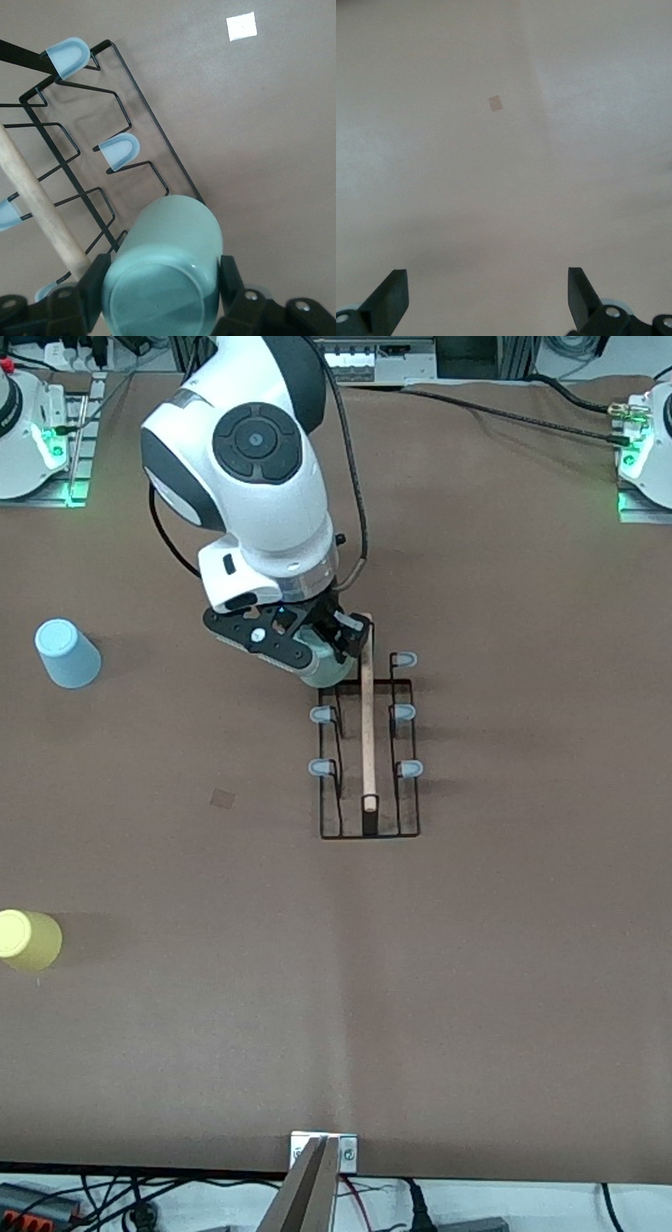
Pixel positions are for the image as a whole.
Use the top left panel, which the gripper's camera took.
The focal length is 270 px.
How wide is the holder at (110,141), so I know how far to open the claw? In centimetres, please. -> I'd put it at 2.5 cm.
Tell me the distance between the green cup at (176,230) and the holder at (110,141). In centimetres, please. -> It comes to 7.4 cm.
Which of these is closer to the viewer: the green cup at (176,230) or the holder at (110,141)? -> The green cup, by the look of it.
